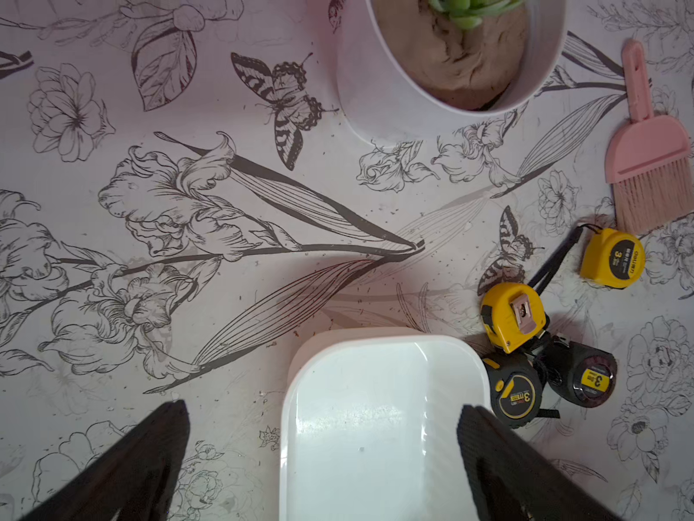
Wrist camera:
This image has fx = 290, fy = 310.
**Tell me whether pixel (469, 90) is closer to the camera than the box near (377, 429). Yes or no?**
yes

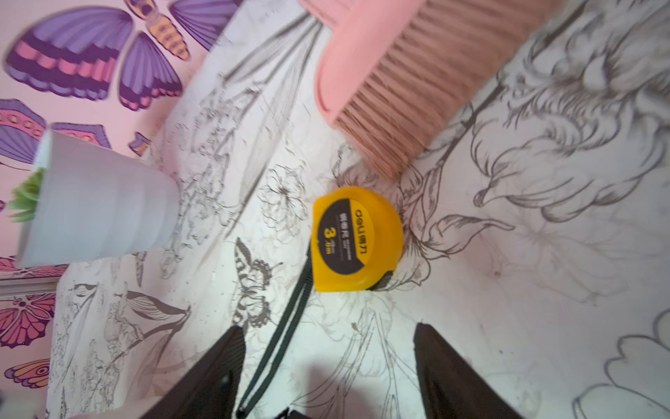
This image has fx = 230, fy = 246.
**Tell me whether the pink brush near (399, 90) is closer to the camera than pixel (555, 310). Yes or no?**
no

